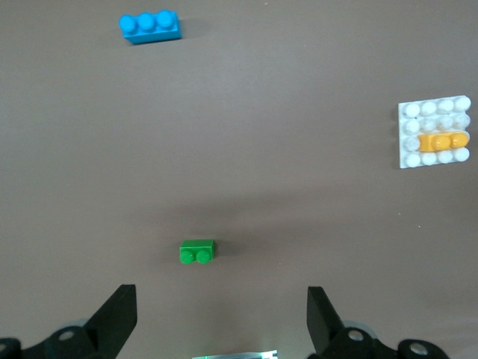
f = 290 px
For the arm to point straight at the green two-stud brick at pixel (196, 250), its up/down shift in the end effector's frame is 0.101 meters down.
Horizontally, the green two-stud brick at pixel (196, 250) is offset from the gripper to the left.
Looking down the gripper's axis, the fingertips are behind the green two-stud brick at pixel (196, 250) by 0.385 meters.
